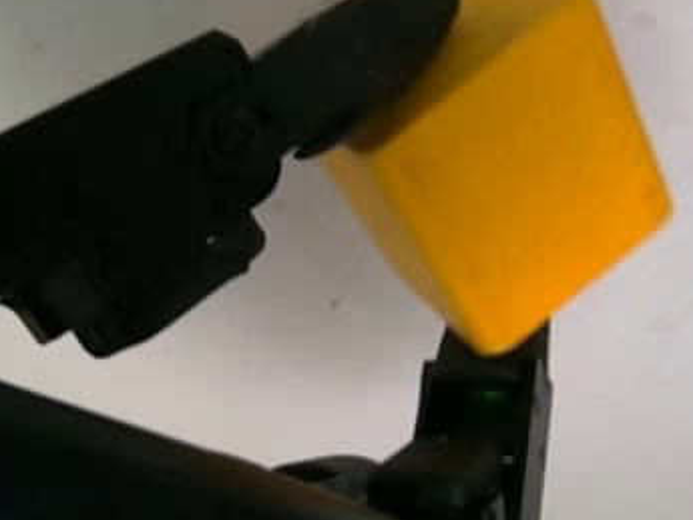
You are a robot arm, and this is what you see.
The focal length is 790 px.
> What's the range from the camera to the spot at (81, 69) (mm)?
207 mm
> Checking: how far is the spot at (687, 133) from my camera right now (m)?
0.223 m
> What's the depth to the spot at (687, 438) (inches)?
14.8 in
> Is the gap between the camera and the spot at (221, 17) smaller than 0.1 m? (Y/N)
N
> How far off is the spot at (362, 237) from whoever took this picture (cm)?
26.0 cm
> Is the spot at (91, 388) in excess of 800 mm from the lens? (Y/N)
N
